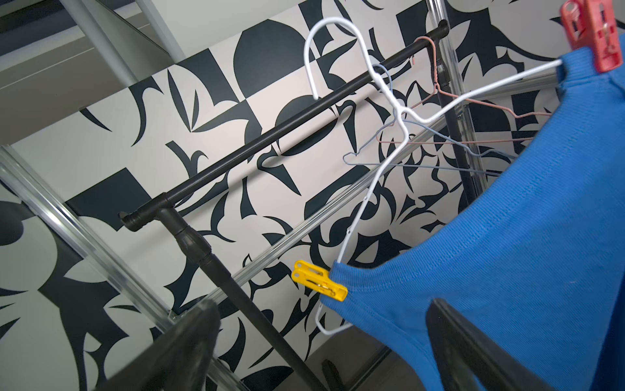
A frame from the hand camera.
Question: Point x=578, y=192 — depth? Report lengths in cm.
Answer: It's 16.6 cm away.

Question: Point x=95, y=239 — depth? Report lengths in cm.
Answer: It's 50.8 cm away.

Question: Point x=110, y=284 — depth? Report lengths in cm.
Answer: It's 51.5 cm away.

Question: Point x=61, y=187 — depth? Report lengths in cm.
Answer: It's 48.3 cm away.

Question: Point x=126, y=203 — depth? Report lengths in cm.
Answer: It's 53.0 cm away.

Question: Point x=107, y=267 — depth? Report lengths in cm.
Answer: It's 51.3 cm away.

